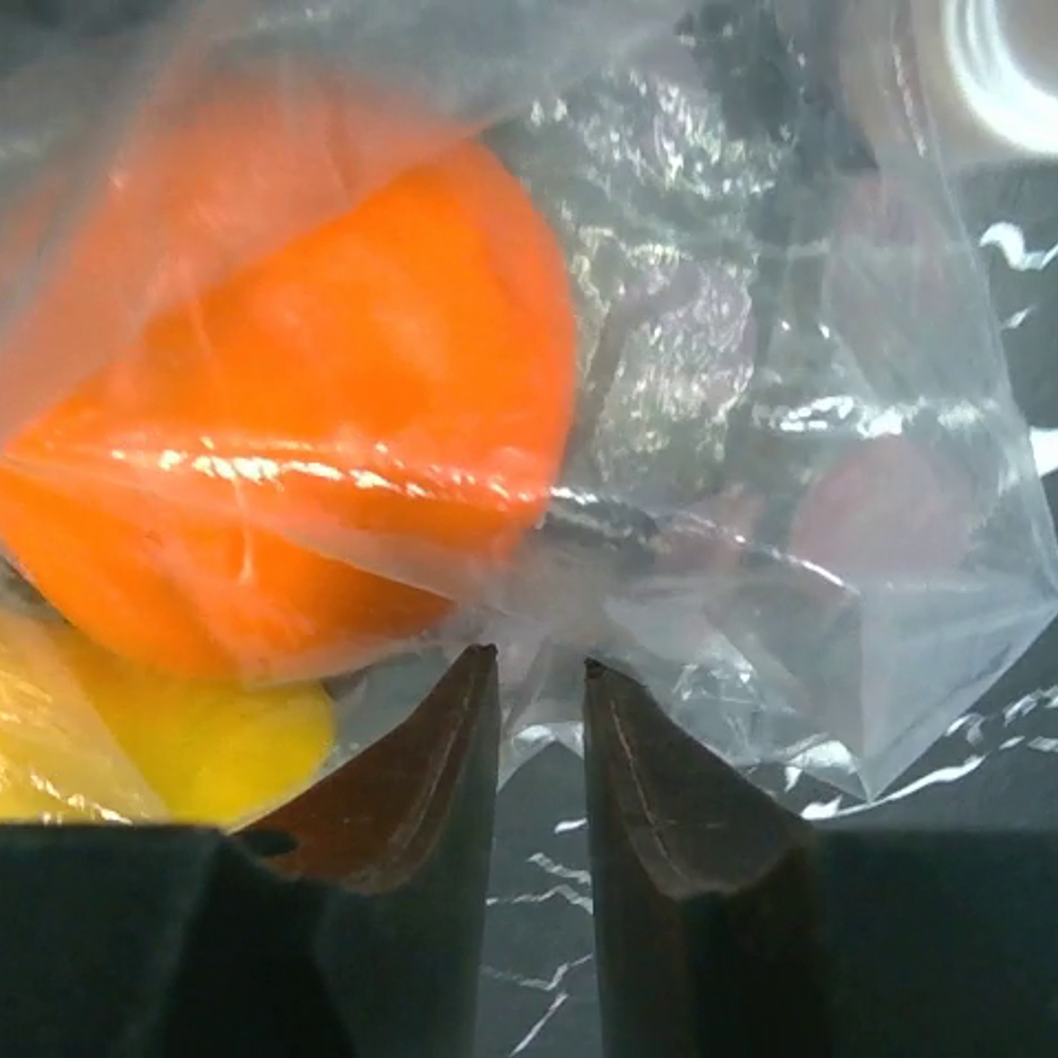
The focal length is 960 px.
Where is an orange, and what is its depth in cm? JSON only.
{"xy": [318, 435], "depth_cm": 12.7}
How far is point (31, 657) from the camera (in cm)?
14.5
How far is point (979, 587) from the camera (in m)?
0.177
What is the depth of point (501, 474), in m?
0.133
